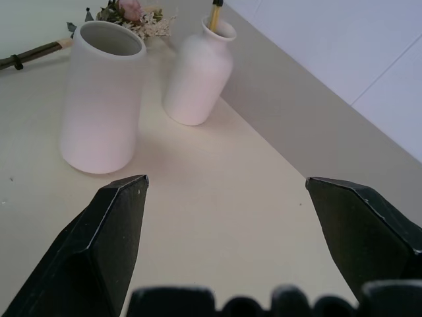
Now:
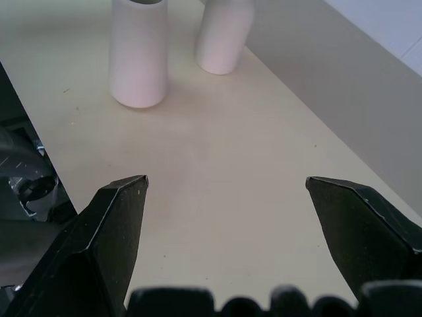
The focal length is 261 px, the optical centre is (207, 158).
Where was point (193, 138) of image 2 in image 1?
[169, 208]
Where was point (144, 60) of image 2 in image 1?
[112, 119]
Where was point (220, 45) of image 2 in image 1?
[195, 97]
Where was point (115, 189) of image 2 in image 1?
on the gripper
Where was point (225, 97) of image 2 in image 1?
[200, 152]
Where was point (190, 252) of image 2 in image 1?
out of view
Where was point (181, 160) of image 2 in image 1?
[158, 241]
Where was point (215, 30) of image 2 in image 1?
[191, 80]
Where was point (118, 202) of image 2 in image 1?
on the gripper
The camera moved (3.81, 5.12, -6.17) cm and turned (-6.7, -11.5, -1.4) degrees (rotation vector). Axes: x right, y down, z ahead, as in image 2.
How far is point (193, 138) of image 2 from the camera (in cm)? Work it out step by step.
Match in image 1: (169, 208)
Lens distortion: small
With the camera's turn undone = (169, 208) rotated by (6.7, 11.5, 1.4) degrees = (221, 176)
Shift in y = 176 - 138 = 38 px
Pixels from centre = 176 - 158 = 18 px
Depth = (focal length · move down - pixels from centre · move ahead) / shift = (261 · 5.12 - 18 · (-6.17)) / 38 = (1336.32 - (-111.06)) / 38 = 1447.38 / 38 = 38.1 cm
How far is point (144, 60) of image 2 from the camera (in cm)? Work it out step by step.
Match in image 1: (112, 119)
Lens distortion: small
With the camera's turn undone = (112, 119) rotated by (6.7, 11.5, 1.4) degrees = (168, 88)
Shift in y = 88 - 60 = 28 px
Pixels from centre = 88 - 158 = -70 px
Depth = (focal length · move down - pixels from centre · move ahead) / shift = (261 · 5.12 - (-70) · (-6.17)) / 28 = (1336.32 - 431.9) / 28 = 904.42 / 28 = 32.3 cm
